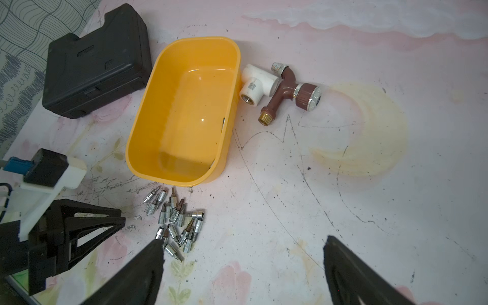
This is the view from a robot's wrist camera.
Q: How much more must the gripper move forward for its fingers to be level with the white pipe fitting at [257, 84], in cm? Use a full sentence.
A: The forward distance from the fingertips along the approach axis to the white pipe fitting at [257, 84] is 24.4 cm.
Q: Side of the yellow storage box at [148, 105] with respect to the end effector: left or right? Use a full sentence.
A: To grasp the yellow storage box at [148, 105], the jaws have to slide left.
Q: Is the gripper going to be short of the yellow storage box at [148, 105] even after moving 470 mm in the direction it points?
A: no
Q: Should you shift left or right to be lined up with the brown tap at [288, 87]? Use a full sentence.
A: Compared with the jaws, the brown tap at [288, 87] is off to the right.
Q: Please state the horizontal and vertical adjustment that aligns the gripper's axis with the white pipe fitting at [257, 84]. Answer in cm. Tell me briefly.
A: Move the gripper 2.5 cm right and 4.9 cm up.
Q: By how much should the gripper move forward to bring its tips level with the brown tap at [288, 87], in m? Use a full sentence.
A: In the gripper's forward direction, the gap from the tips to the brown tap at [288, 87] measures 0.240 m.
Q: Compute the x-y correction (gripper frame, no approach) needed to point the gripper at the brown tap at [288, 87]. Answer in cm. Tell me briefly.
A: The gripper should go 7.6 cm right and 4.6 cm up.
